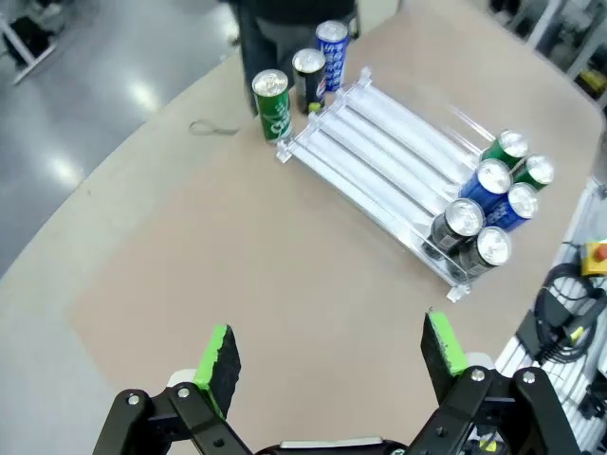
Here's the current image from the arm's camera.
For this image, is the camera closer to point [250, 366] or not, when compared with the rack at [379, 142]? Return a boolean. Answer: True
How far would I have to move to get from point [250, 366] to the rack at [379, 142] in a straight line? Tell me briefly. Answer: Around 42.5 cm, point to point.
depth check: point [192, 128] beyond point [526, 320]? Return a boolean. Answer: True
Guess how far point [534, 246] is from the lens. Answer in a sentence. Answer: Point [534, 246] sits about 52.3 cm away.
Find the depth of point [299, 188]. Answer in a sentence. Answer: Point [299, 188] sits about 56.1 cm away.
